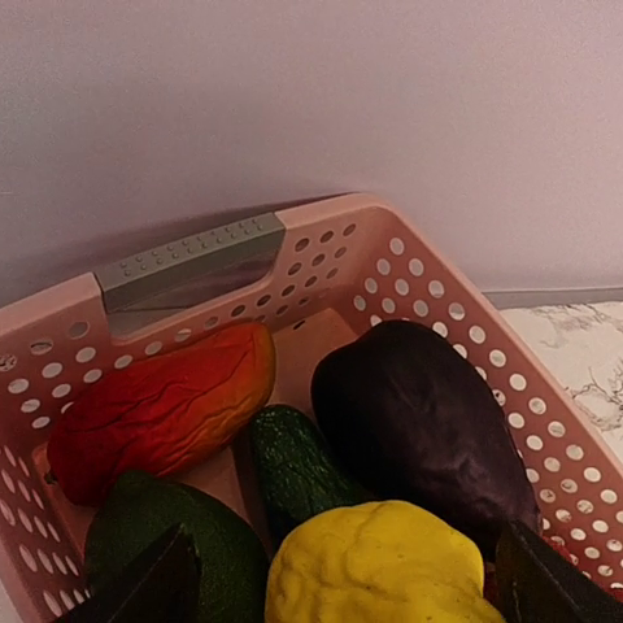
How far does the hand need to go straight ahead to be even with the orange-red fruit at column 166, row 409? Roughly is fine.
64 millimeters
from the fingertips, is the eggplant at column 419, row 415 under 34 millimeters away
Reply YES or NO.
NO
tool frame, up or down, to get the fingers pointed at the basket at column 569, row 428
down
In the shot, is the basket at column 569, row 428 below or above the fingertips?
above
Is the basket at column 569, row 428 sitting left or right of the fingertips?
right
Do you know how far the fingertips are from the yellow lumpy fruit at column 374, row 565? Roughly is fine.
17 millimeters
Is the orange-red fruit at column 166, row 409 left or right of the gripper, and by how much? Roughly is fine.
left by 68 millimeters
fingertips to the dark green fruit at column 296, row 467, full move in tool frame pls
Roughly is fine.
left by 19 millimeters, down by 34 millimeters, forward by 63 millimeters
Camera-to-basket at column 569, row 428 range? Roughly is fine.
179 millimeters
